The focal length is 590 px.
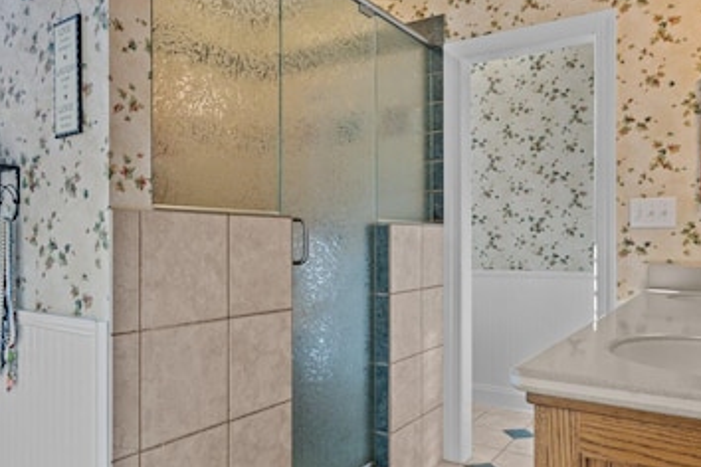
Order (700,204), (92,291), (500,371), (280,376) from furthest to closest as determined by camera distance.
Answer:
(500,371) > (700,204) > (280,376) > (92,291)

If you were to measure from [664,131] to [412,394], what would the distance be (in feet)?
4.90

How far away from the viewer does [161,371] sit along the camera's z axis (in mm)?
1502

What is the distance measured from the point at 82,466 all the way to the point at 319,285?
1.02 meters

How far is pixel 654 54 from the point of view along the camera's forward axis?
235cm

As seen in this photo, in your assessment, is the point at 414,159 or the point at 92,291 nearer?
the point at 92,291

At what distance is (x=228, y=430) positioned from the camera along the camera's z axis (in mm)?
1690

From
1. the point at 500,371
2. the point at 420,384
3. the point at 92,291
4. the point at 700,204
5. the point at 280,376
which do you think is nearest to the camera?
the point at 92,291

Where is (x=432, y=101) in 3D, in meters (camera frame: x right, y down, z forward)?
(0.41, -0.66, 3.00)

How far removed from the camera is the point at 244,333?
1747mm

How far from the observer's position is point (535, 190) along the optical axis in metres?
3.80

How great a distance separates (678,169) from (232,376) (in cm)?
182

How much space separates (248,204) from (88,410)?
743mm

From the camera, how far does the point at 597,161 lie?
8.16 ft

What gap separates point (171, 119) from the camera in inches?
62.6

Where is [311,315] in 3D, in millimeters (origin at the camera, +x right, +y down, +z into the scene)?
(-143, 299, 2155)

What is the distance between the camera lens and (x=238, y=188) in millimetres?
1805

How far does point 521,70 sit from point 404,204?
160 cm

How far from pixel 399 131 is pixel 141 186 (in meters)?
1.55

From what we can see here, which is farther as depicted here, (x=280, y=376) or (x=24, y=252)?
(x=280, y=376)

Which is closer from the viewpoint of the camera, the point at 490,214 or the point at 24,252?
the point at 24,252

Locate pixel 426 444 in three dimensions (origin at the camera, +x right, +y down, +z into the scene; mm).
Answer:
(352, 986, 2793)

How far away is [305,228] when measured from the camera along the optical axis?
2.10 meters
